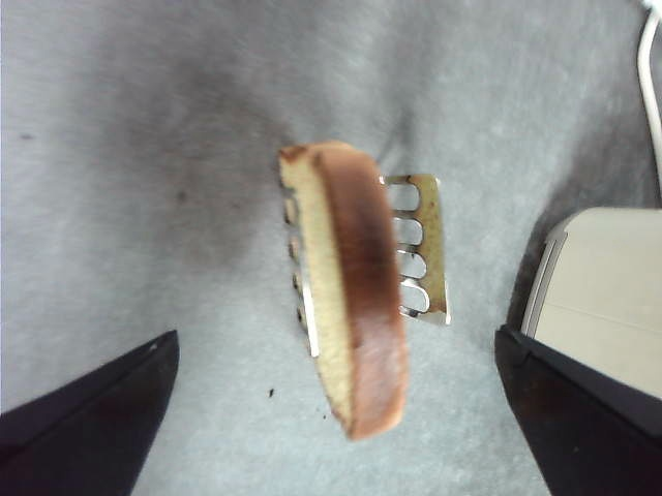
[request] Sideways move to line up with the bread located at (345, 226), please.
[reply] It comes to 0.002 m right.
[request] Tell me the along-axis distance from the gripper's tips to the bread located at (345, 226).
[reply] About 0.016 m, forward only.
